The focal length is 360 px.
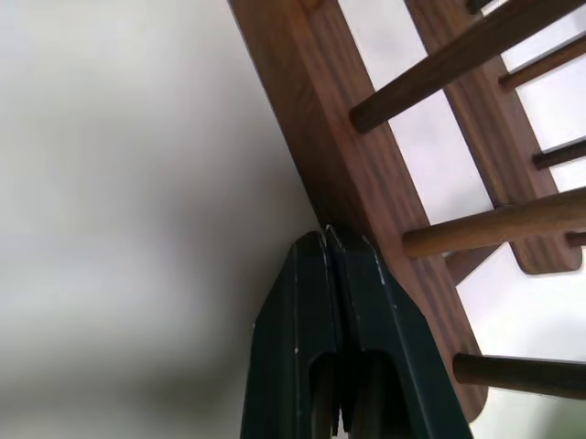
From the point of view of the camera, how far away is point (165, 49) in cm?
9.5

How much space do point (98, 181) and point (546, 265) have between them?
0.173m

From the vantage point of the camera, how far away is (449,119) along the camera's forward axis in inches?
6.08

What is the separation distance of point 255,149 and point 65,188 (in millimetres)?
49

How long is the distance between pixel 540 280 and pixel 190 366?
158 millimetres

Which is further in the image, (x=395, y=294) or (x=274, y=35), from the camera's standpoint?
(x=274, y=35)

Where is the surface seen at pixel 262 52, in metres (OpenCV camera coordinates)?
(-0.008, -0.049, 0.105)

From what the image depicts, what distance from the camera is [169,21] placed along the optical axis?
0.098 meters

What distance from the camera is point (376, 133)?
3.94 inches

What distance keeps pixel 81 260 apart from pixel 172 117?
4.1 centimetres

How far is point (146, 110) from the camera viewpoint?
8.9 centimetres

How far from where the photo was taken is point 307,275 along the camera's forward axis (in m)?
0.070

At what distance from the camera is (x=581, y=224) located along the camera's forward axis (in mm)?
68

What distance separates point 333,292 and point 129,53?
0.078 meters

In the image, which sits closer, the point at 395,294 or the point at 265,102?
the point at 395,294

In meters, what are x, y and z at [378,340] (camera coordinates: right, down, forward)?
(0.015, 0.020, 0.058)

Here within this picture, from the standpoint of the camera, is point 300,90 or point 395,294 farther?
point 300,90

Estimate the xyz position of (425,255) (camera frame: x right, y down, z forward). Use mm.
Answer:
(36, 10, 96)

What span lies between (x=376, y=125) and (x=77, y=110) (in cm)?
7.3

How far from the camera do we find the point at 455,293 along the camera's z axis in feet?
0.345

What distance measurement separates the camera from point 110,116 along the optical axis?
0.278 feet
